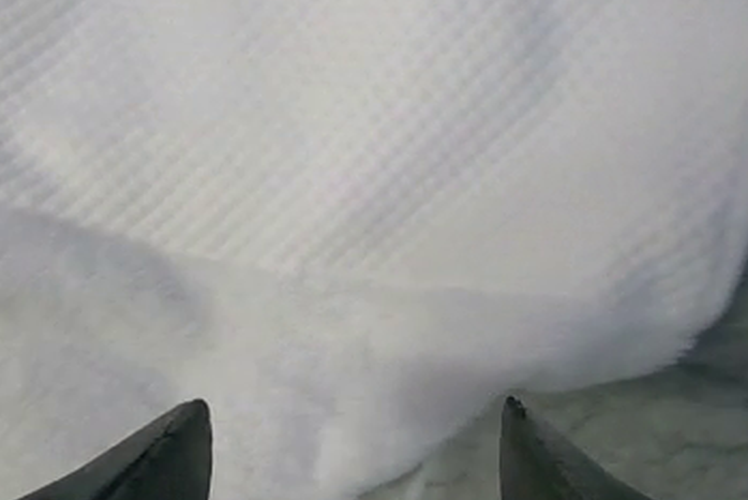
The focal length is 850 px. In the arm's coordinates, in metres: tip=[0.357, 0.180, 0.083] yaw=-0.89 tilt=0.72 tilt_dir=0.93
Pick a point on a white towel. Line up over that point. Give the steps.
White towel: at (18, 198)
Where the gripper would land: (407, 361)
Offset right in the image ≈ -0.092 m
Offset up in the image ≈ 0.039 m
Image right, in the arm's axes = (cos(yaw), sin(yaw)) = (cos(-0.89), sin(-0.89)) = (0.629, -0.777)
Image up, in the arm's axes = (-sin(yaw), cos(yaw)) = (0.777, 0.629)
Move = offset right × image right + offset up × image up = -0.092 × (0.629, -0.777) + 0.039 × (0.777, 0.629) = (-0.028, 0.096) m
New position = tip + move = (0.357, 0.180) + (-0.028, 0.096) = (0.329, 0.276) m
Distance to move = √((-0.028)² + 0.096²) = 0.100 m
Lined up before the move (within 0.02 m)? 0.100 ≥ 0.02, so no
